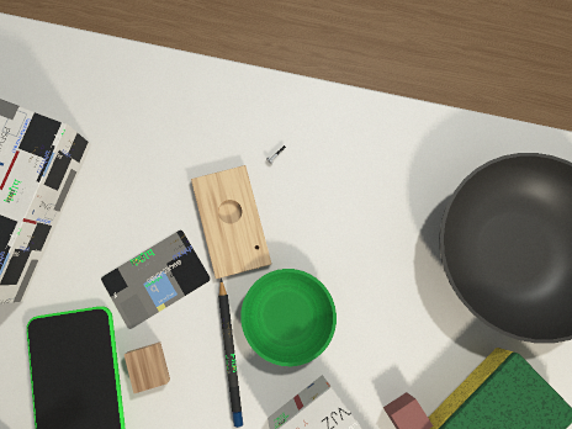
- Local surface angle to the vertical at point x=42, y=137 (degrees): 90 degrees
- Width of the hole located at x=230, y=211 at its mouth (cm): 2 centimetres
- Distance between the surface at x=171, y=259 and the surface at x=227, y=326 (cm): 8 centimetres
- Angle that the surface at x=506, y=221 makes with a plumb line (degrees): 90 degrees
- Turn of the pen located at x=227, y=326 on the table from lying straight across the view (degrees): 82 degrees
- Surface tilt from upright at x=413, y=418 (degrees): 90 degrees
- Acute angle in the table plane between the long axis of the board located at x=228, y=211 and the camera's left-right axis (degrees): 75 degrees
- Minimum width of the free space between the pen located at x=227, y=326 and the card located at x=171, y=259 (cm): 1 centimetre
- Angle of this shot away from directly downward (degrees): 8 degrees
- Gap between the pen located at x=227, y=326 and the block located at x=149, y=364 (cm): 5 centimetres
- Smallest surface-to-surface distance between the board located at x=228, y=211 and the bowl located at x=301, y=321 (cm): 1 centimetre
